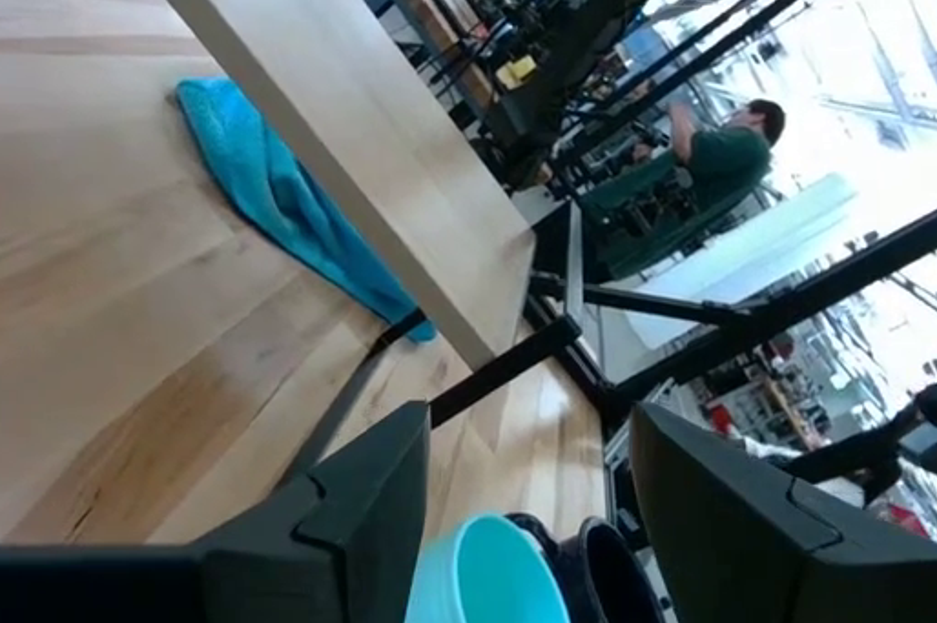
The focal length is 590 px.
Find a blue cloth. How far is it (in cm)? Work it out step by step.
Pixel: (274, 194)
Opposite edges: (183, 81), (370, 309)
Span in pixels = √((370 − 183)² + (309 − 81)²) = 295 px
Actual span ≈ 20.9 cm
Depth = focal length × actual span ÷ span in pixels = 590 × 20.9 ÷ 295 = 41.8 cm
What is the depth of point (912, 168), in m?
3.614
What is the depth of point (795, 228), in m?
3.700
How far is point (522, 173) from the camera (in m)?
0.766
